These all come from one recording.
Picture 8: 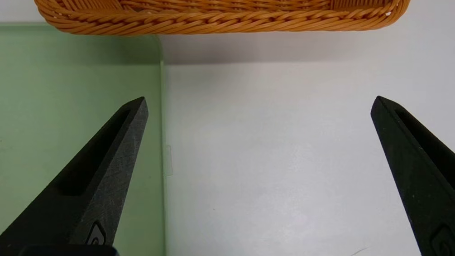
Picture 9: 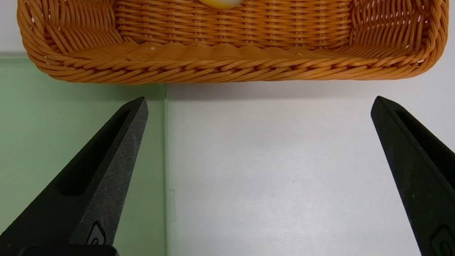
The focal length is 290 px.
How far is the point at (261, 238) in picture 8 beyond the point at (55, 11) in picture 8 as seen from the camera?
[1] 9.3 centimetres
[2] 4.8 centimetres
1
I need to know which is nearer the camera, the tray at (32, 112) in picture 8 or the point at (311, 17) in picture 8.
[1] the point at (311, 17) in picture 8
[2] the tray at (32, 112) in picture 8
1
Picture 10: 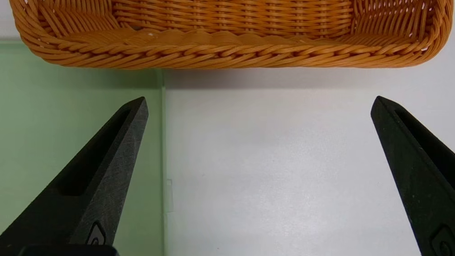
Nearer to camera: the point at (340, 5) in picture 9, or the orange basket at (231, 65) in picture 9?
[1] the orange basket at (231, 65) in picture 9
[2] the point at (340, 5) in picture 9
1
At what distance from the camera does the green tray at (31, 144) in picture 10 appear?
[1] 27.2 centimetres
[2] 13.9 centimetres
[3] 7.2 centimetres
1
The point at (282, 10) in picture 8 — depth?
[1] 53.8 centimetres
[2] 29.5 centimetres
2
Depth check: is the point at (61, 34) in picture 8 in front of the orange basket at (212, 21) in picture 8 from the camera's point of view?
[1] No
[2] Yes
1
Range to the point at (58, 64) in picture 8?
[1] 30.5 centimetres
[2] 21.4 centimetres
1
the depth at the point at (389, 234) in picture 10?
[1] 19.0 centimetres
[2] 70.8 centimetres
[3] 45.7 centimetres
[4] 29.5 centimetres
4
